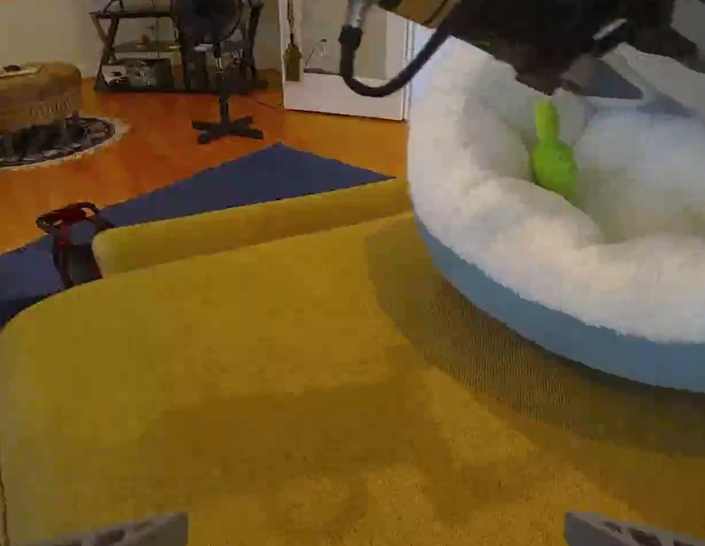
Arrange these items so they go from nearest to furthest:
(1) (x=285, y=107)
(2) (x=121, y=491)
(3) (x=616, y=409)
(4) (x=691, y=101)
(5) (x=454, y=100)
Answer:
1. (2) (x=121, y=491)
2. (3) (x=616, y=409)
3. (4) (x=691, y=101)
4. (5) (x=454, y=100)
5. (1) (x=285, y=107)

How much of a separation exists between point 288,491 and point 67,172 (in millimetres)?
3001

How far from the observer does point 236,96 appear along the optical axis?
13.638 feet

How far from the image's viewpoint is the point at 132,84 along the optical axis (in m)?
4.361

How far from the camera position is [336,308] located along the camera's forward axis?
511mm

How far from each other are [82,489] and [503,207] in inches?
14.05

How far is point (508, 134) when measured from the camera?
55.7 cm

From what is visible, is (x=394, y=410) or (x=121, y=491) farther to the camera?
(x=394, y=410)

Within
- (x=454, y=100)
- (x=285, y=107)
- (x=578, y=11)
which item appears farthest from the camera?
(x=285, y=107)

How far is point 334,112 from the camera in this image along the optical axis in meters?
3.724

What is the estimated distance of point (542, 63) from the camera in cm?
32.5

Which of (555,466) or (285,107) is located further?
(285,107)

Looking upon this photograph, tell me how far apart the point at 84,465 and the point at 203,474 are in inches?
3.50

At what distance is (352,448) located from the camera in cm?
36.0

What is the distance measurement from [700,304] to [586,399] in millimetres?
122

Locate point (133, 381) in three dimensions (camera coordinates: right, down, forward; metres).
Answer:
(-0.172, 0.081, 0.431)

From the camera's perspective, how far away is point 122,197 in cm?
258.2

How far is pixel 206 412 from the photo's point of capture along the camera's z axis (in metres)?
0.395

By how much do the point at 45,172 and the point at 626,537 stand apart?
3288 millimetres

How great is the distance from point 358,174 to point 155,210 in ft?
3.064

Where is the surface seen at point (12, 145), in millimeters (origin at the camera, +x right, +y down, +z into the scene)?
(-1913, -749, 3148)

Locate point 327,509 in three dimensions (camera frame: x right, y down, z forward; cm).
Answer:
(-1.6, 13.8, 31.7)

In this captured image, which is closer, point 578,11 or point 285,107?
point 578,11
